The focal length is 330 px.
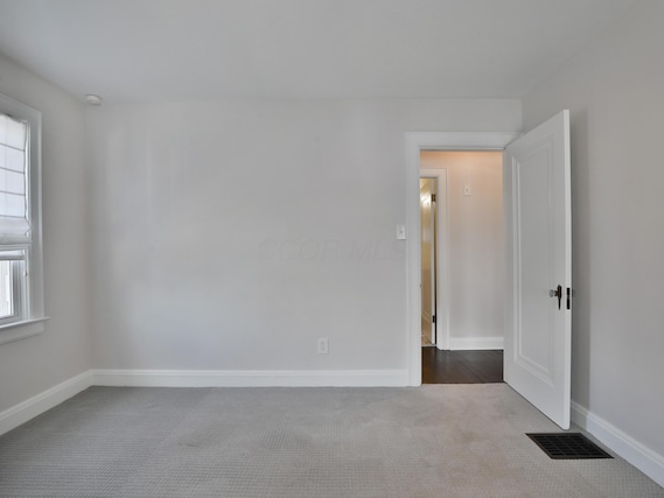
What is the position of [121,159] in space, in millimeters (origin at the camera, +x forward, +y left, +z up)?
(2857, 1839, 786)

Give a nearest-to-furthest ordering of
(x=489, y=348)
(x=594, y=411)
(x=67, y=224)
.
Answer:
(x=594, y=411) → (x=67, y=224) → (x=489, y=348)

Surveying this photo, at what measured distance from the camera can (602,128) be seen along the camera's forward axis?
6.52ft

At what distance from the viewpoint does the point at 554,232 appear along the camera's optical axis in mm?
2187

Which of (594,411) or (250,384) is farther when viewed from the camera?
(250,384)

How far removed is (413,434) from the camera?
208cm

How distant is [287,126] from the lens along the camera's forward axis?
9.30 feet

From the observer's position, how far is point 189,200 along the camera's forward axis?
9.34ft

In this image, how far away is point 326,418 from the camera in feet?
7.51

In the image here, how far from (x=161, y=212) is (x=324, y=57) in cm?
186

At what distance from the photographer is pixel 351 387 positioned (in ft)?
9.15

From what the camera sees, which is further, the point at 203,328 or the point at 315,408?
the point at 203,328

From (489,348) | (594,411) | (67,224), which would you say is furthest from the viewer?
(489,348)

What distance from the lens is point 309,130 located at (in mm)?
2832

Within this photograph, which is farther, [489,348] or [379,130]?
[489,348]

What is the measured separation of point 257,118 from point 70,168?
159 cm

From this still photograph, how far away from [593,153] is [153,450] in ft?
10.6

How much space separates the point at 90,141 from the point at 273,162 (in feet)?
5.32

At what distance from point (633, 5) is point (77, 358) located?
4.49m

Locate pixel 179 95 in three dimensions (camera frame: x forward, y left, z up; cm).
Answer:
(273, 128, 128)

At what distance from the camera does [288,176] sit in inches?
111

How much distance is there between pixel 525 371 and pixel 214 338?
2.56 m

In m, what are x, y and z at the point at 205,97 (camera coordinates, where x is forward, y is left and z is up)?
(2.78, 1.07, 1.29)
